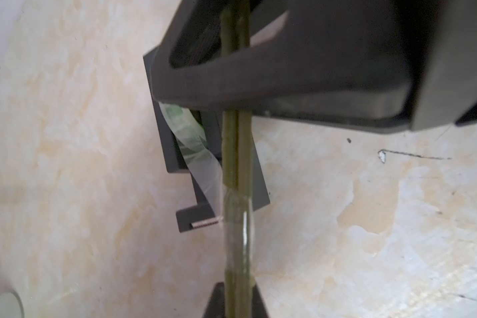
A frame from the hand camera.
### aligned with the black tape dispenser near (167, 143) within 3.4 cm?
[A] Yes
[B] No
[B]

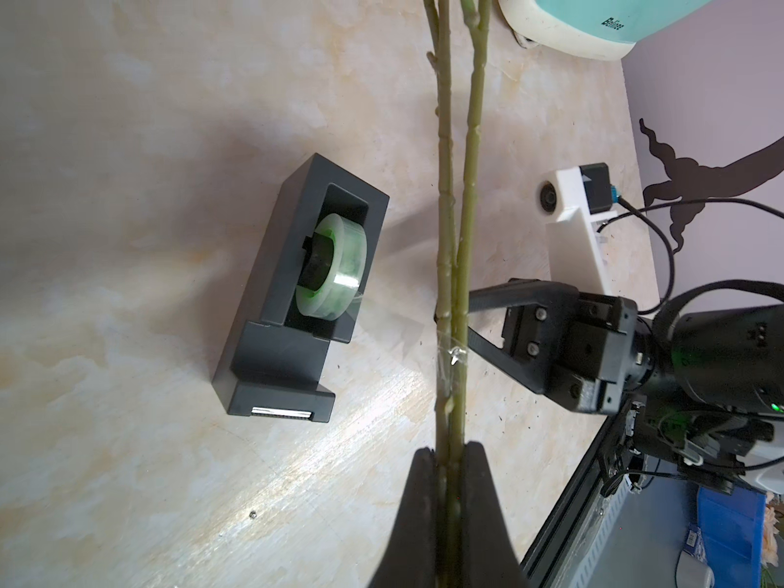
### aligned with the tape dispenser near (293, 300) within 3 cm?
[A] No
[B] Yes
[A]

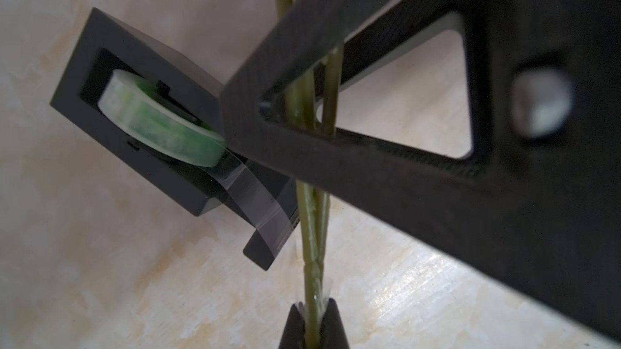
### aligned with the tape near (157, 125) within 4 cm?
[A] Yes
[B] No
[B]

